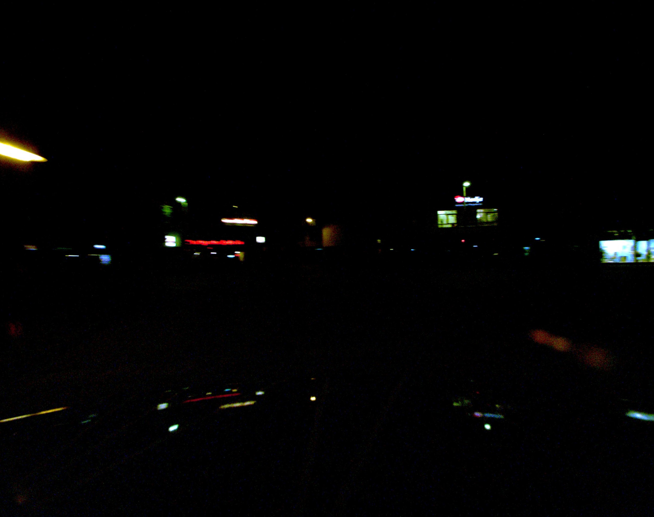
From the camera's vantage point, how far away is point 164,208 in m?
23.6

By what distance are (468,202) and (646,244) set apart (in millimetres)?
17150

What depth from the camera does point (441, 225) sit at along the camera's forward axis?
25293 millimetres

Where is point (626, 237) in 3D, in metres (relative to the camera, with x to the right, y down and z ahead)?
(34.69, -2.79, 26.76)

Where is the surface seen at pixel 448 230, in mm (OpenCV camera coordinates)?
(13131, -3368, 25025)

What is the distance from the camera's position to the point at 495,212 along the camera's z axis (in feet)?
80.5

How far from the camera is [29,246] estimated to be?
32.9 metres

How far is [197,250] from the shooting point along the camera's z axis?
3067cm

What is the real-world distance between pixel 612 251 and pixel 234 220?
43.9 meters

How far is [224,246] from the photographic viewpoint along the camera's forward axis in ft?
105

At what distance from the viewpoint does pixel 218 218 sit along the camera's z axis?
31865mm

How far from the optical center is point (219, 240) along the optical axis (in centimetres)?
3195

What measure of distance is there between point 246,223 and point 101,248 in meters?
18.9

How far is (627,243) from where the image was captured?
2321 centimetres

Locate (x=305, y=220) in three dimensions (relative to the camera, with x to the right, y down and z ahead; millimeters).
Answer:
(-4946, -8682, 49542)

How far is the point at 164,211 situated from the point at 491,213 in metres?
34.6
